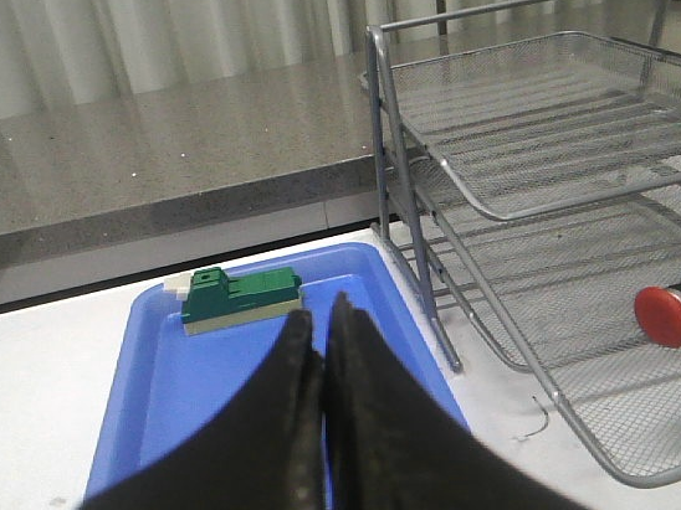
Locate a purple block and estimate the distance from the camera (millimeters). no purple block visible
How far does the blue tray located at (155, 377) lie from the point of view of this shot (millimeters)? about 558 millimetres
What's the distance from my viewpoint to the green-and-white block (millimeters)? about 598 millimetres
How far is the point at (472, 439) away from the point at (506, 220) (millimeters)? about 338 millimetres
Estimate the distance between the camera and the point at (293, 485). Report lengths in millimeters. about 66 millimetres
